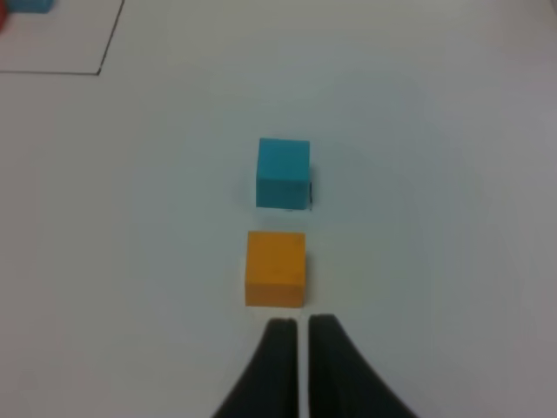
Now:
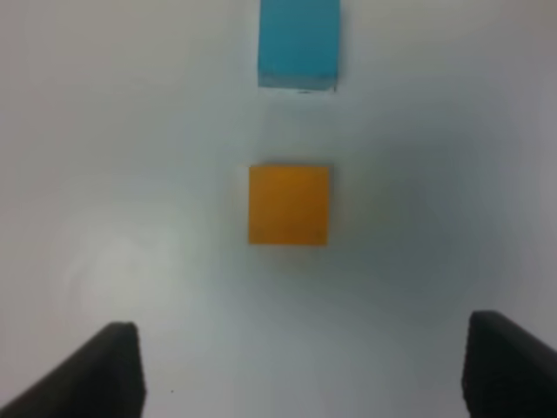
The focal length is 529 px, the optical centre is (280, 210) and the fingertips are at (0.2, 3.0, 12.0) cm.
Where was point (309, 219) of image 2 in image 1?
[291, 261]
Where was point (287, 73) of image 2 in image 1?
[276, 182]
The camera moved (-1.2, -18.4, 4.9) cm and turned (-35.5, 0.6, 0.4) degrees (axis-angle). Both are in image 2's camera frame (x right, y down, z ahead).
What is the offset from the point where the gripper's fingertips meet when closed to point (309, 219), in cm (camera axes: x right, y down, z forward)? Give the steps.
In image 1: (291, 261)
Lens distortion: small
With the camera's turn undone = (291, 261) rotated by (35.5, -0.6, -0.4) degrees = (286, -95)
Parallax in y = -95 − 219 = -314 px
Pixels from centre = -95 − 210 = -305 px
Depth = (focal length × move down − pixels from centre × move ahead) / parallax = (529 × (-18.4) − (-305) × 4.9) / (-314) = (-9733.6 − (-1494.5)) / (-314) = -8239.1 / (-314) = 26.2 cm
Right of the camera = (x − centre x) × depth / focal length = (309 − 280) × 26.2 / 529 = 1.4 cm
Down from the camera = (y − centre y) × depth / focal length = (219 − 210) × 26.2 / 529 = 0.4 cm
From the fingertips = (right, down, depth) − fingertips = (1.4, 0.4, 26.2) − (0.2, 3.0, 12.0) = (1.2, -2.6, 14.2) cm
Between the fingers? no
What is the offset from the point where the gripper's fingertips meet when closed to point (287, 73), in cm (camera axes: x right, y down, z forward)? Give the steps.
In image 1: (276, 182)
Lens distortion: small
With the camera's turn undone = (276, 182) rotated by (35.5, -0.6, -0.4) degrees = (267, -211)
Parallax in y = -211 − 73 = -284 px
Pixels from centre = -211 − 210 = -421 px
Depth = (focal length × move down − pixels from centre × move ahead) / parallax = (529 × (-18.4) − (-421) × 4.9) / (-284) = (-9733.6 − (-2062.9)) / (-284) = -7670.7 / (-284) = 27.0 cm
Right of the camera = (x − centre x) × depth / focal length = (287 − 280) × 27.0 / 529 = 0.4 cm
Down from the camera = (y − centre y) × depth / focal length = (73 − 210) × 27.0 / 529 = -7.0 cm
From the fingertips = (right, down, depth) − fingertips = (0.4, -7.0, 27.0) − (0.2, 3.0, 12.0) = (0.2, -10.0, 15.0) cm
Between the fingers? no
